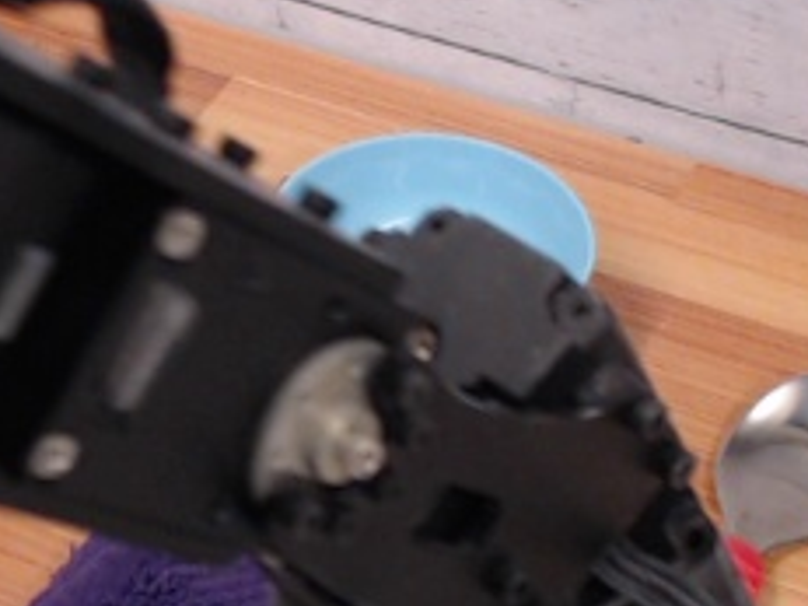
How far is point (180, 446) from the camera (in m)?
0.19
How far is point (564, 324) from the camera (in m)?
0.24
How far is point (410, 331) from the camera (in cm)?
20.6
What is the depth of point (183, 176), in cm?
17.7
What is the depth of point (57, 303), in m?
0.18
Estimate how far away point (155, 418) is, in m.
0.19
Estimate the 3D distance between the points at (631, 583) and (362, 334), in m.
0.07
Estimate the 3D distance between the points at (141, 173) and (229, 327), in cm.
1.6
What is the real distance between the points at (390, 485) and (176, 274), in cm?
3.9
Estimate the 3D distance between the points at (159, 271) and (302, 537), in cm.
3.6
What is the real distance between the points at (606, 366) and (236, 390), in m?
0.06
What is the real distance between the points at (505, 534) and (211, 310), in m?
0.06
